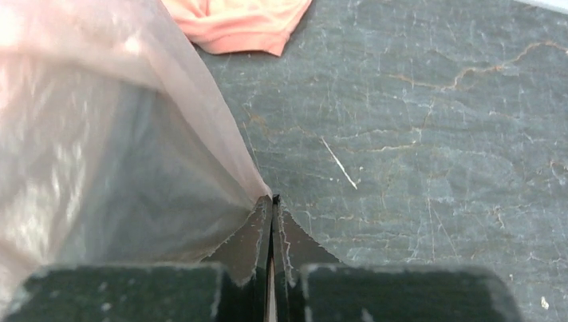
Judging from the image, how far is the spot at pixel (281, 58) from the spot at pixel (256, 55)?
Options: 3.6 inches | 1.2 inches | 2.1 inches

1.2 inches

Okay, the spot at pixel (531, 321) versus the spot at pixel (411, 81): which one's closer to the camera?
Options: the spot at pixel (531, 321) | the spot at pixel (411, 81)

the spot at pixel (531, 321)

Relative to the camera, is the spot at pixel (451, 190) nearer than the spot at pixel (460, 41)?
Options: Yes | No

Yes

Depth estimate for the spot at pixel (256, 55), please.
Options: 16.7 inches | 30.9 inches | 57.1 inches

16.7 inches

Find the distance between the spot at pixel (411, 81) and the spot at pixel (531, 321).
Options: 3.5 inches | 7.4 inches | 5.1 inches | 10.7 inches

10.7 inches

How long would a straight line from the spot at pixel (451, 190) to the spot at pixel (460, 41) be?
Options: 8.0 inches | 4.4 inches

8.0 inches

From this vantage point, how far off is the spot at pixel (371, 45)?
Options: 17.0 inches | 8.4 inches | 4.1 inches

17.0 inches

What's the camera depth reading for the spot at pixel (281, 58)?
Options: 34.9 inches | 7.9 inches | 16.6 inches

16.6 inches

